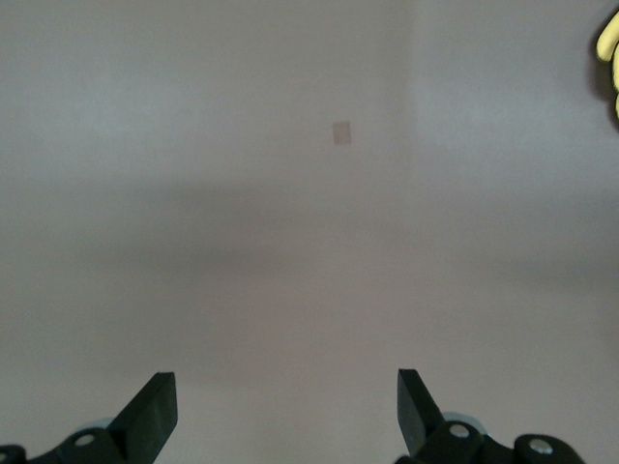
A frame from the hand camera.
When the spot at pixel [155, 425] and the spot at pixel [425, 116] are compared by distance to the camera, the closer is the spot at pixel [155, 425].
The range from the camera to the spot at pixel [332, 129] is 51.1 cm.
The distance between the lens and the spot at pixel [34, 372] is 64.5 cm.
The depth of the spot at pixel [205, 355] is 61.0 cm.
